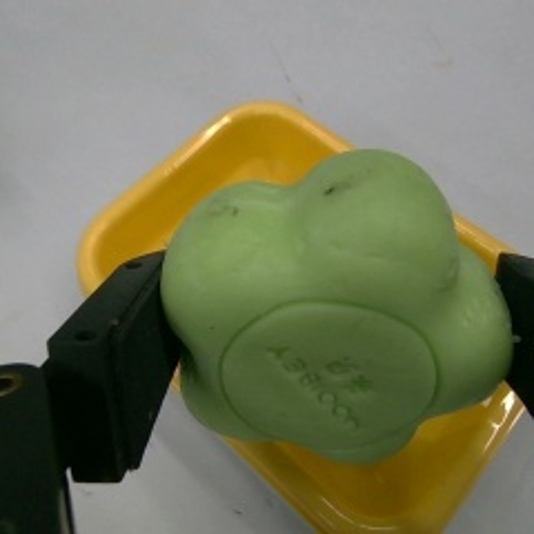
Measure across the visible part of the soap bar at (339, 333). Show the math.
True size ≈ 5.1 cm
Edge pixels: (296, 185), (376, 458)
Size in pixels = √((376 - 296)² + (458 - 185)²) = 284 px
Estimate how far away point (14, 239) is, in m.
0.190
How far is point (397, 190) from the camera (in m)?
0.071
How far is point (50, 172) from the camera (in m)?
0.204
